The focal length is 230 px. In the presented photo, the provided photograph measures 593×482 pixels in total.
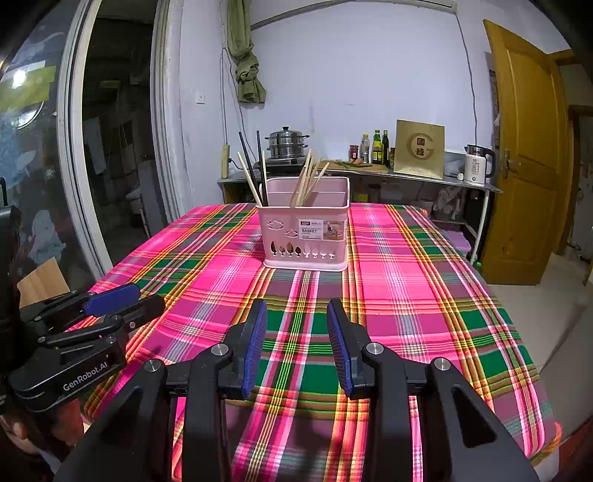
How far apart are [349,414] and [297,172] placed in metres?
1.337

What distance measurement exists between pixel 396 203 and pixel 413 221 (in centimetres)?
107.7

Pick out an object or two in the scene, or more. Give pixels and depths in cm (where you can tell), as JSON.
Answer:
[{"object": "yellow door", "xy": [526, 156]}, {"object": "white kettle", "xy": [478, 167], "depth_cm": 92.1}]

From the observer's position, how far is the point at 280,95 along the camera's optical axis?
4.967 feet

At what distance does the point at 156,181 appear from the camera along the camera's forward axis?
159.2 centimetres

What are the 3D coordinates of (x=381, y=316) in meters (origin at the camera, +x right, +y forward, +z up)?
(0.112, 0.271, -0.088)

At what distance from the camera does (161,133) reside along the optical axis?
1063 millimetres

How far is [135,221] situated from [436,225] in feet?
10.883

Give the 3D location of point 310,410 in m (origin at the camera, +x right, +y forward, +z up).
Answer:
(0.014, 0.170, -0.148)

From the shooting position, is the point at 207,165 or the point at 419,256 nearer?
the point at 419,256

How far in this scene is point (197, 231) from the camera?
1.888ft

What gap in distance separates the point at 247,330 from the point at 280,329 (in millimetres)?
193

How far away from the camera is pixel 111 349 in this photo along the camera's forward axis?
0.273ft

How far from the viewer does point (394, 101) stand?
4.209ft

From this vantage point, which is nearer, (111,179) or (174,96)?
(174,96)

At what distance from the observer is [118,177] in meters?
2.272

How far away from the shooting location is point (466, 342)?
0.204 meters

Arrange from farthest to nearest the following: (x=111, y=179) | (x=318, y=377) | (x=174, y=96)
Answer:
(x=111, y=179) > (x=174, y=96) > (x=318, y=377)
